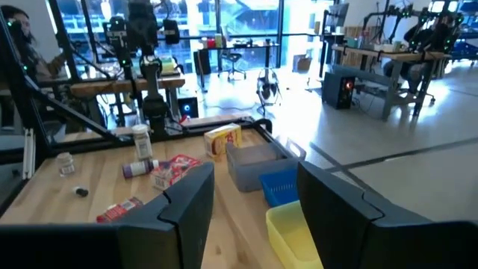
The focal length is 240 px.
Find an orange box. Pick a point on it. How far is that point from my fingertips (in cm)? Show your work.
Where the fingertips would meet: pixel (260, 175), depth ≈ 10.9 cm
Orange box: pixel (226, 134), depth ≈ 77.1 cm
Ahead = object depth − fingertip depth = 77.1 − 10.9 = 66.2 cm
Right of the fingertips ≈ -4.4 cm
Down from the fingertips ≈ -1.5 cm
Straight-line distance = √(ahead² + right² + down²) = √(66.2² + (-4.4)² + (-1.5)²) = 66.4 cm
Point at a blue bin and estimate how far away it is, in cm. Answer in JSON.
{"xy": [279, 185], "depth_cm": 60.5}
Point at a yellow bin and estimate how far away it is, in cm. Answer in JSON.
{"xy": [286, 216], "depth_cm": 48.2}
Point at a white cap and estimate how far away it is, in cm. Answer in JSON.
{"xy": [140, 129], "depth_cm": 72.3}
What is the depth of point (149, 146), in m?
0.756
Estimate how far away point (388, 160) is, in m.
2.262
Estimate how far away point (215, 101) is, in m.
3.636
